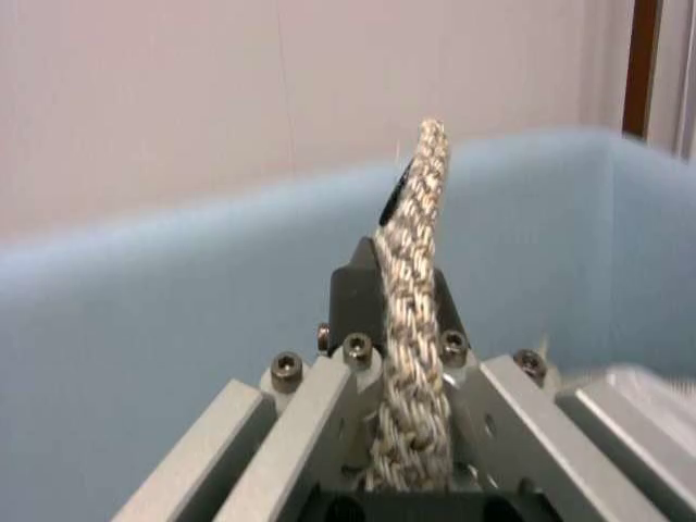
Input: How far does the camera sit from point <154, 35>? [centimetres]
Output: 46.7cm
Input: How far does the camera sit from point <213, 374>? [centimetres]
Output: 43.3cm
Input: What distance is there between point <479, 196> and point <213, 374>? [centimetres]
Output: 44.1cm
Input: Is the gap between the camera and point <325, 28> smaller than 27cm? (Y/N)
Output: N
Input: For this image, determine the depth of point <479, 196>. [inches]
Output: 22.3in
